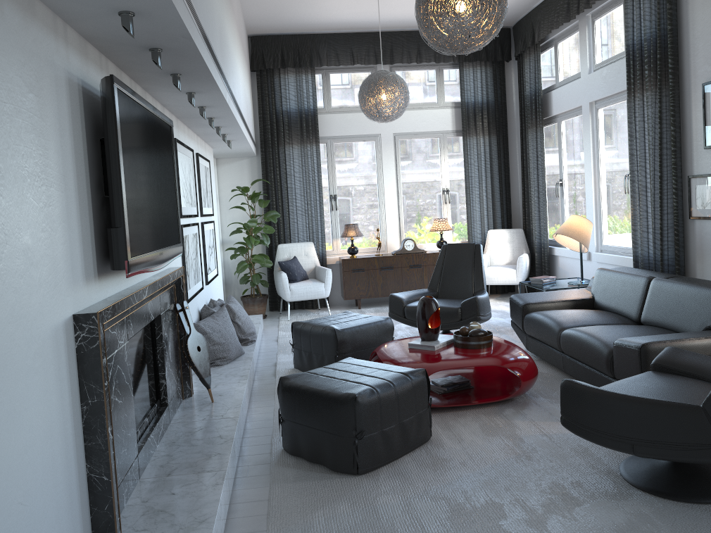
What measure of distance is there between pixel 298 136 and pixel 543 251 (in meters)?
3.17

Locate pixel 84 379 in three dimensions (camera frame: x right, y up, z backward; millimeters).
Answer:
(-871, -364, -2023)

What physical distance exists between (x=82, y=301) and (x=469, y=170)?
6206 millimetres

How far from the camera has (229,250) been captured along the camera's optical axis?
758 cm

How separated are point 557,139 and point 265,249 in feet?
12.0

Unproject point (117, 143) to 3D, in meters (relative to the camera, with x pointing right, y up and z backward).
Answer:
(-0.85, 0.44, -2.21)

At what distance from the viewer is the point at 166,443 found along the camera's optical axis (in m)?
2.97

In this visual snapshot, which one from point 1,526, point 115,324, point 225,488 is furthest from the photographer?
point 225,488

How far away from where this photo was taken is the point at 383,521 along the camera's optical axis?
95.4 inches

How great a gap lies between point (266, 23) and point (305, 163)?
5.35 ft

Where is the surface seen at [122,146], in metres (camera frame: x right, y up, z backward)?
(-0.86, 0.45, -2.29)

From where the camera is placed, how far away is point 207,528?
7.04ft

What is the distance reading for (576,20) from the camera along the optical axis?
6182 millimetres

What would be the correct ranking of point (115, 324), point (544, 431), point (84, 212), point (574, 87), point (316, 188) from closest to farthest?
point (84, 212) < point (115, 324) < point (544, 431) < point (574, 87) < point (316, 188)

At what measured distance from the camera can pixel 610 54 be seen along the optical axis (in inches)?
225

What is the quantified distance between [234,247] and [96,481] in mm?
5642

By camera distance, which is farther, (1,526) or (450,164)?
(450,164)

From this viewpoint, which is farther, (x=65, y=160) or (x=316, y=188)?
(x=316, y=188)

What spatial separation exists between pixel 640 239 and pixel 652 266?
0.24 meters

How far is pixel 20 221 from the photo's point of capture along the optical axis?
5.41ft

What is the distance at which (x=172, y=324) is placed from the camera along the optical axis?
3.45 m

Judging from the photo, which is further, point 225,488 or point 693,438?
point 225,488

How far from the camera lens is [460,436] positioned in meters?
3.21
